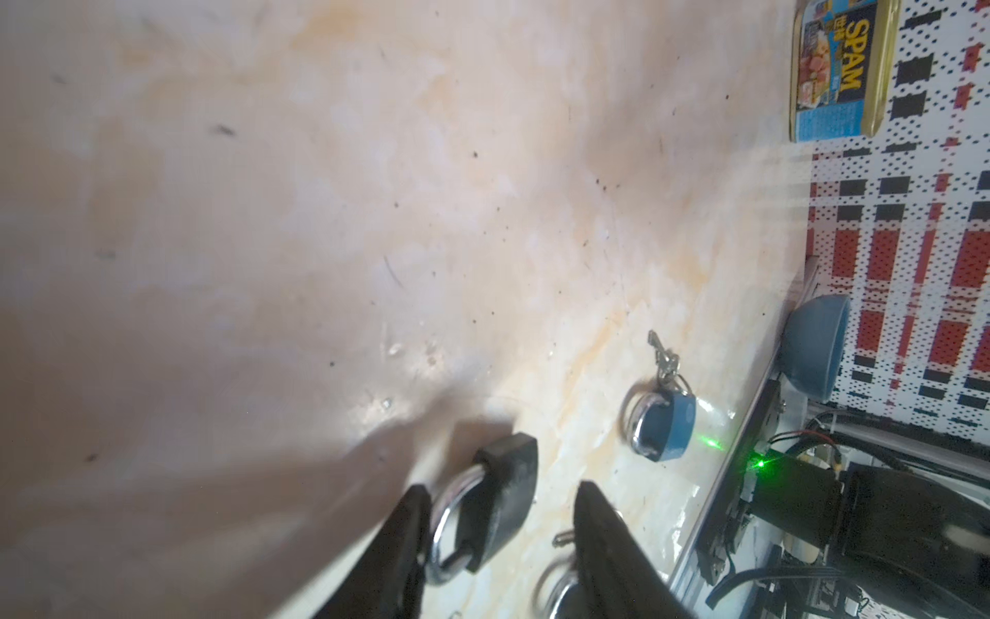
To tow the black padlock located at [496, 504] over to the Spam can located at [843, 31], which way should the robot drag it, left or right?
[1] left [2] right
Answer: 2
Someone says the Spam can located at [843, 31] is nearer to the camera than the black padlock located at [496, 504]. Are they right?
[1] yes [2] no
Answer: 2
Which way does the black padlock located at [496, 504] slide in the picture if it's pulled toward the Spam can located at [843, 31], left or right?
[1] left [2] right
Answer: 2
